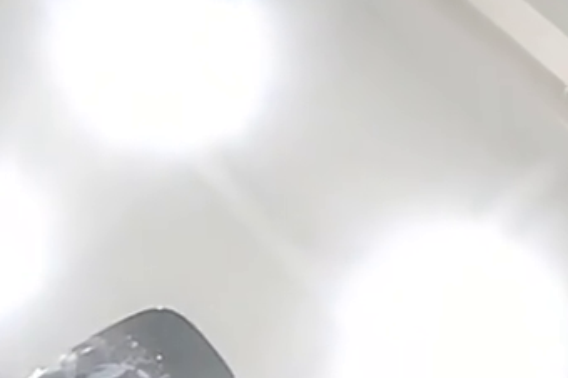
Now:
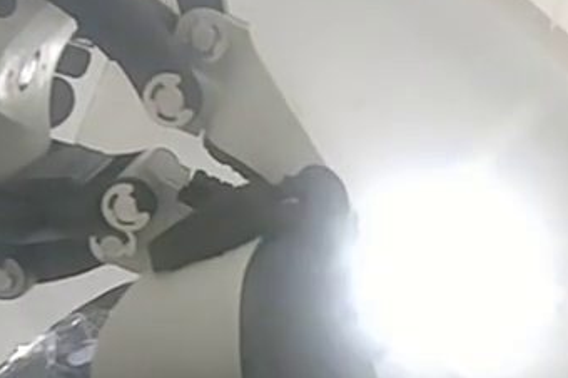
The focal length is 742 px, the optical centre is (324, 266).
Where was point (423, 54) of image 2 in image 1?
[442, 115]
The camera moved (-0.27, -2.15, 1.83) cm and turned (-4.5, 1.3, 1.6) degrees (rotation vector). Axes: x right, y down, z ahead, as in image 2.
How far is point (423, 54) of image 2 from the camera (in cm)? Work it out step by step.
Same point in image 1: (442, 115)
Lens distortion: small
With the camera's turn undone = (442, 115) rotated by (4.5, -1.3, -1.6) degrees = (422, 51)
Parallax in y = 51 - 54 = -3 px, too small to triangulate
Estimated depth ≈ 351.8 cm
